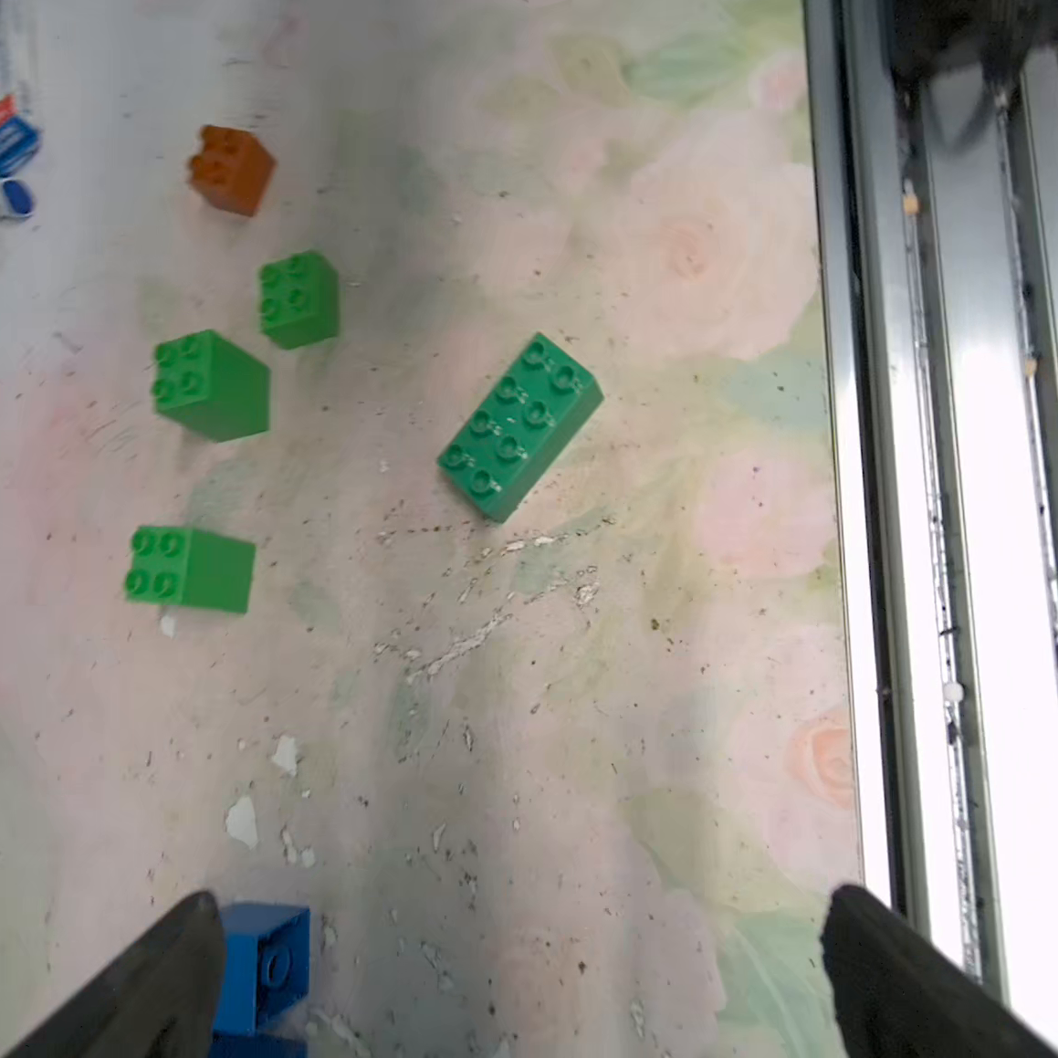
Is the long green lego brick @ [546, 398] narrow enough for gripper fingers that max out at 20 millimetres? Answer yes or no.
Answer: No
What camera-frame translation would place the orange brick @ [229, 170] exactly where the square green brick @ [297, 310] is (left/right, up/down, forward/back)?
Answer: 42 millimetres right, 74 millimetres down, 24 millimetres back
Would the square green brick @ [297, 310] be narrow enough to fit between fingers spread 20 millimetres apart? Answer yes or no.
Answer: No
